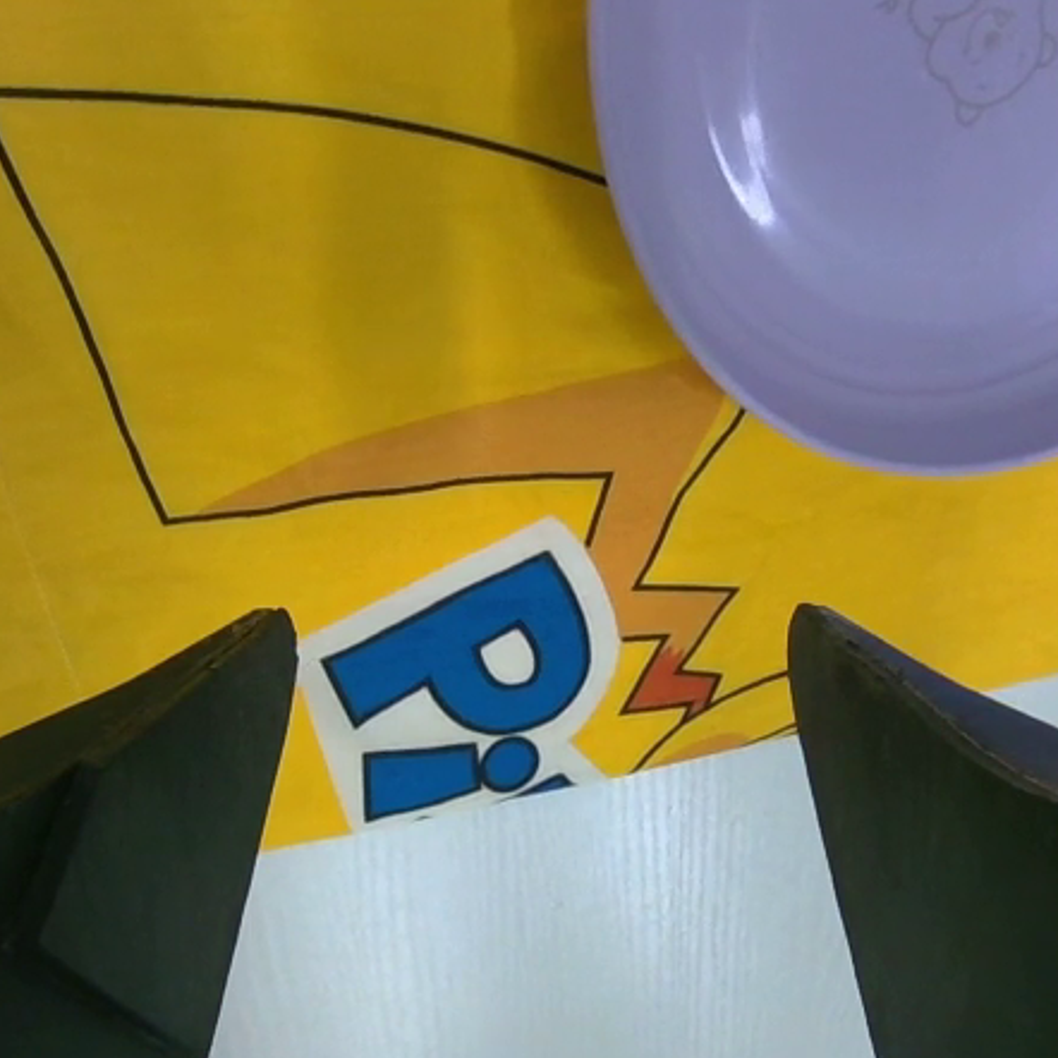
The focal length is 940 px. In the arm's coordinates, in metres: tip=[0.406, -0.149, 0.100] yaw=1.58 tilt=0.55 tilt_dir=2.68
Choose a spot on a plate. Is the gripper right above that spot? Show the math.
Plate: pixel (946, 187)
Where the gripper would land: (453, 474)
Error right in the picture ≈ 0.118 m
Error up in the picture ≈ 0.061 m
Picture right, in the arm's axes = (cos(yaw), sin(yaw)) = (cos(1.58), sin(1.58)) = (-0.009, 1.000)
Picture up, in the arm's axes = (-sin(yaw), cos(yaw)) = (-1.000, -0.009)
Move = error right * picture right + error up * picture up = 0.118 * (-0.009, 1.000) + 0.061 * (-1.000, -0.009) = (-0.062, 0.117) m
Goal = tip + move = (0.406, -0.149) + (-0.062, 0.117) = (0.344, -0.032) m
Length of the move = sqrt((-0.062)^2 + 0.117^2) = 0.132 m
Lined up (within 0.02 m)? 0.132 >= 0.02, so no
